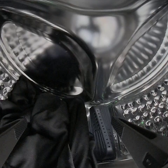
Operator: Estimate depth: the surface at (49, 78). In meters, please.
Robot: 0.250m
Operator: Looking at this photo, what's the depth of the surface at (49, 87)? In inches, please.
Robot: 11.1in
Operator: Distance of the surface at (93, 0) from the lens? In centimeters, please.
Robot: 9.7cm
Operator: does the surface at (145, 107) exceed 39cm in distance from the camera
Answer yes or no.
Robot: no
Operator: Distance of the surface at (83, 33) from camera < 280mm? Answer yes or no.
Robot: yes
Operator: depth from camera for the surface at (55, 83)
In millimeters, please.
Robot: 266mm
